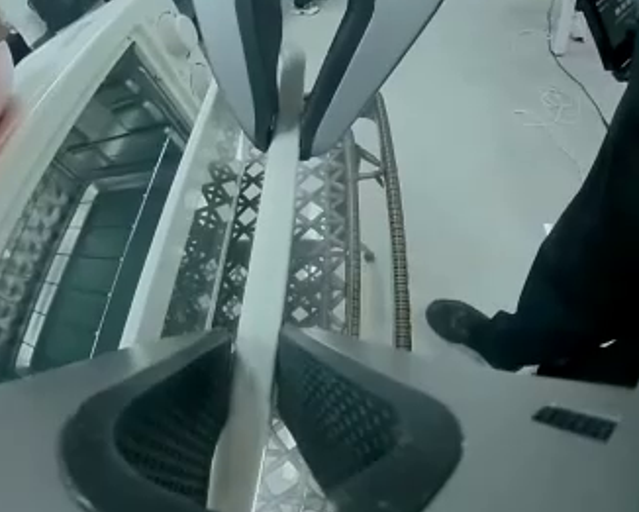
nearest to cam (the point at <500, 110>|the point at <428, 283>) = point at <428, 283>
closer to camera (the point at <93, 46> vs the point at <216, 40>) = point at <216, 40>
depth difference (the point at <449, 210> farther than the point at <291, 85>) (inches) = 36
